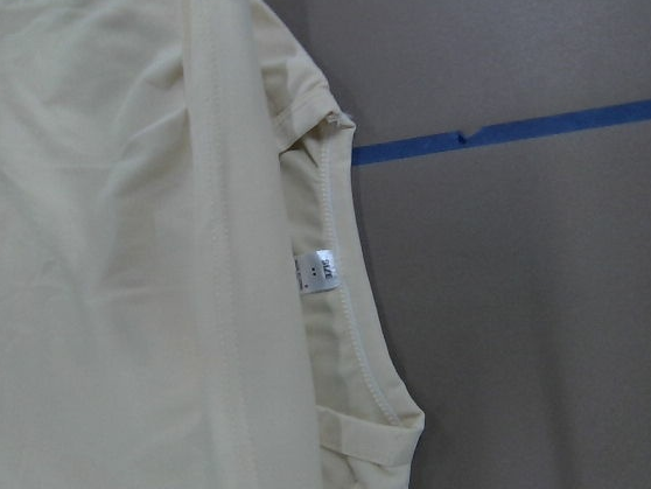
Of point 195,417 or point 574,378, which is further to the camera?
point 195,417

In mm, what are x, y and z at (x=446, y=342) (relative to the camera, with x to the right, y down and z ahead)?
(59, 48, 261)

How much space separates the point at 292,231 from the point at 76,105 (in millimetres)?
157

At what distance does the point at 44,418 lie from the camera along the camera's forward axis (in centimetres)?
29.6

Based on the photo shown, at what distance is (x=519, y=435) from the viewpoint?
0.813ft

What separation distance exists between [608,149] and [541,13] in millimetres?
77

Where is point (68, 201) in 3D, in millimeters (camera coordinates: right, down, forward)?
(-147, -25, 311)

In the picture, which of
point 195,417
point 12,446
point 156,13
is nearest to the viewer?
point 195,417

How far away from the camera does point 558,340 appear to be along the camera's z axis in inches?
9.89

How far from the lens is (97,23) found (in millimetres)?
329

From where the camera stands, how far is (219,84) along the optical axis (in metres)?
0.299

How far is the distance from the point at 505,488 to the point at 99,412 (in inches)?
8.21

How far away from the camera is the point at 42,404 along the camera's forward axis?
11.71 inches

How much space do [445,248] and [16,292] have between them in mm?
241

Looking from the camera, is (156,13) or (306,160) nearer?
(306,160)

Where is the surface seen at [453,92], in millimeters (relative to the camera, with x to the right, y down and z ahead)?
(66, -78, 276)

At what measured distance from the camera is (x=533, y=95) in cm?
26.7

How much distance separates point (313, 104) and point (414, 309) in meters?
0.119

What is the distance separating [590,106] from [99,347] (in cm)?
28.2

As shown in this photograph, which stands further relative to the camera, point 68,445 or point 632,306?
point 68,445

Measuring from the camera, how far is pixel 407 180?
0.903 ft

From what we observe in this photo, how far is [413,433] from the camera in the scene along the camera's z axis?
252 mm

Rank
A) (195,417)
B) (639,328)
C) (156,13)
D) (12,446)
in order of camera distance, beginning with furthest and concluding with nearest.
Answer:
(156,13)
(12,446)
(195,417)
(639,328)
